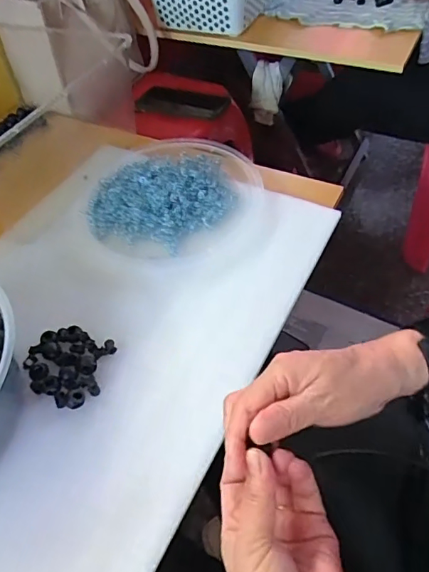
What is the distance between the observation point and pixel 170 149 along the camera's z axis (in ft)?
2.22

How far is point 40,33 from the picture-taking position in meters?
0.70

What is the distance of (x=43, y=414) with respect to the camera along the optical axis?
0.46 metres

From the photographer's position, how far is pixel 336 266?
1.08 m

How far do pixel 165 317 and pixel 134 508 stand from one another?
183 millimetres

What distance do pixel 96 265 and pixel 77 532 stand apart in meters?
0.28

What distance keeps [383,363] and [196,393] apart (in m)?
0.19

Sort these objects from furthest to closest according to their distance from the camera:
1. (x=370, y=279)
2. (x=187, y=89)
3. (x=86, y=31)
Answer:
(x=370, y=279) > (x=187, y=89) > (x=86, y=31)

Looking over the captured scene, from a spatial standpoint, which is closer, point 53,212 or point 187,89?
point 53,212

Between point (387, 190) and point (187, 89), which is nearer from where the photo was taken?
point (187, 89)

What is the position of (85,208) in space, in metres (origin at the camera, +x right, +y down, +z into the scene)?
(-0.169, -0.102, 0.614)

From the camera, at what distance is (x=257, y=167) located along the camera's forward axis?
631 mm

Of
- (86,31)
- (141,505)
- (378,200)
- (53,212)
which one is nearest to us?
(141,505)

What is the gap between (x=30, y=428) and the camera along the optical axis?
0.46 meters

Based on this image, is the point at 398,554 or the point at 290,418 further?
the point at 398,554

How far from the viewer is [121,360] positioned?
1.603ft

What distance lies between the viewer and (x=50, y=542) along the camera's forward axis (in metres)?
0.40

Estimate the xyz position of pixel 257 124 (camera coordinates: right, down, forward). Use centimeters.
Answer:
(9.4, -35.0, 99.7)

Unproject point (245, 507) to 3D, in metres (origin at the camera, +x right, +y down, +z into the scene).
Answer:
(0.020, 0.140, 0.313)

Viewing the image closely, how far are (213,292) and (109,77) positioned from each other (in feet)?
1.46

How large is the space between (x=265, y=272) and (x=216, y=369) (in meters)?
0.13

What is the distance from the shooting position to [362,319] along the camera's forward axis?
832 millimetres

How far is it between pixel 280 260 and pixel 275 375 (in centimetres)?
23.8
